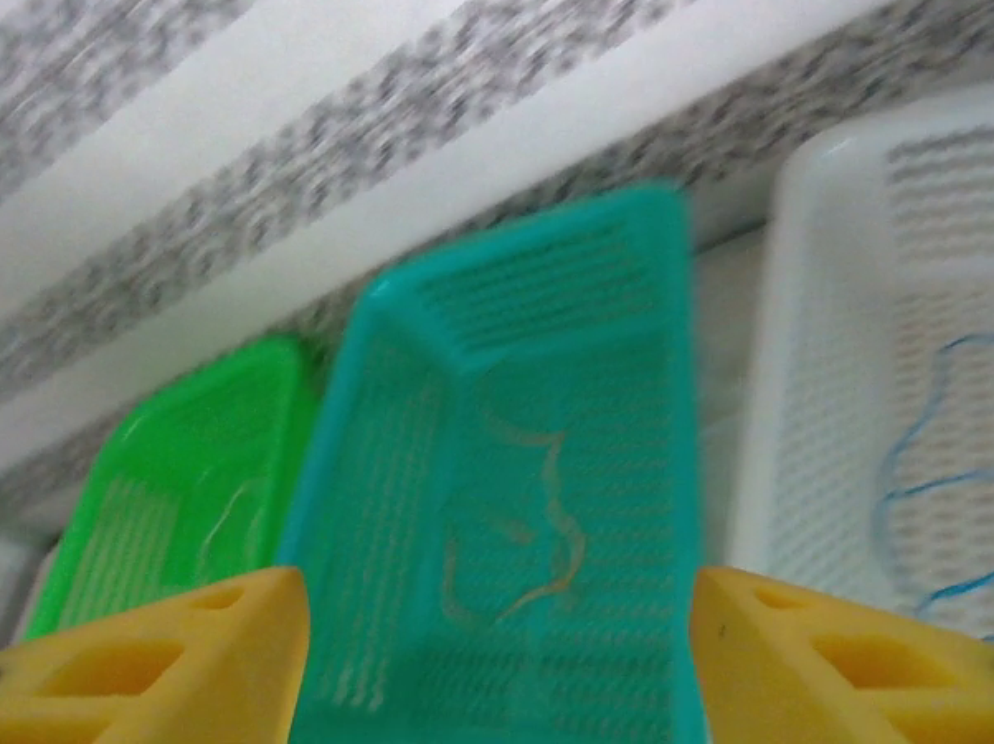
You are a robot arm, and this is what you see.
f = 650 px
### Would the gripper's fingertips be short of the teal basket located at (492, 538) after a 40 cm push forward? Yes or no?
no

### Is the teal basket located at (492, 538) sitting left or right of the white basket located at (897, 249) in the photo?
left

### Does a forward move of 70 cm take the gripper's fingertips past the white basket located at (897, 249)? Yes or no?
yes

